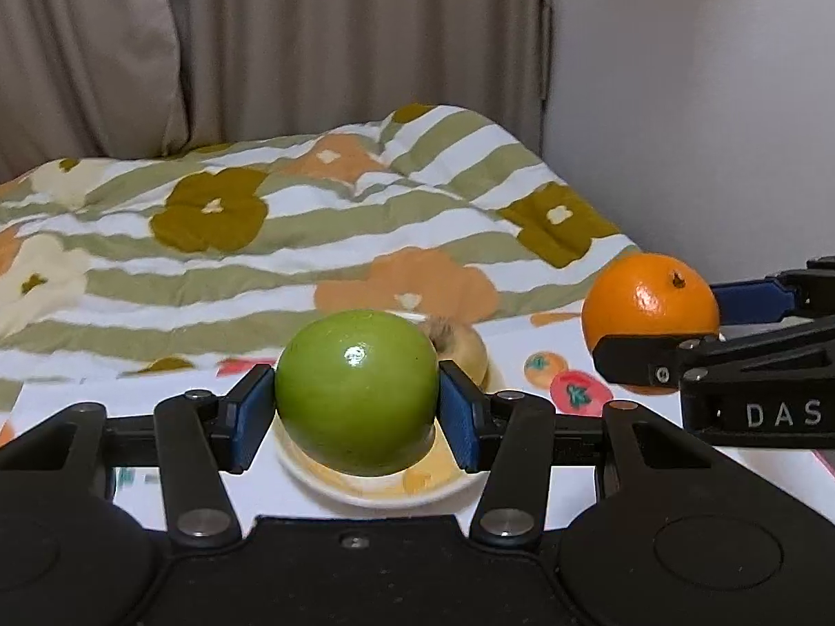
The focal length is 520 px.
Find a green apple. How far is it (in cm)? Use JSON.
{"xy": [356, 378], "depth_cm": 13.0}
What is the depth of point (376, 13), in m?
1.270
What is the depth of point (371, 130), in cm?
134.8
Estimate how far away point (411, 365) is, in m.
0.135
